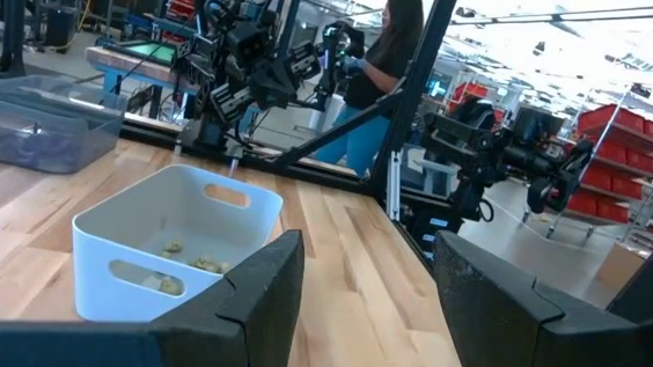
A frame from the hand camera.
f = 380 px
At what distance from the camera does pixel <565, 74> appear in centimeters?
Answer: 388 cm
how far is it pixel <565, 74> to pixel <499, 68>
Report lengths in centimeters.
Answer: 66 cm
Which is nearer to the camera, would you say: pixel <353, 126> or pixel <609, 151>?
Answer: Pixel <353, 126>
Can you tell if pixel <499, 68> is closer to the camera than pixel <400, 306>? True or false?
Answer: False
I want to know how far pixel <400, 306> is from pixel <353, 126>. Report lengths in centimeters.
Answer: 41 cm
